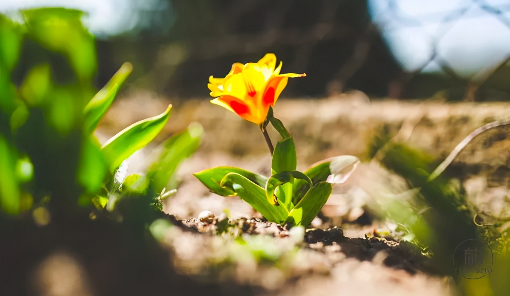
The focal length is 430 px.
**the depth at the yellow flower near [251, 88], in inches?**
16.1 in

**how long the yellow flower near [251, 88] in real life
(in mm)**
93 mm

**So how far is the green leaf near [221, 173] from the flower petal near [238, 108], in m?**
0.072 m

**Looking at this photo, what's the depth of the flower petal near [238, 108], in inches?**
16.3 in

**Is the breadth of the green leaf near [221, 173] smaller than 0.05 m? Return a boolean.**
True

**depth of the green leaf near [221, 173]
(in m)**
0.440 m

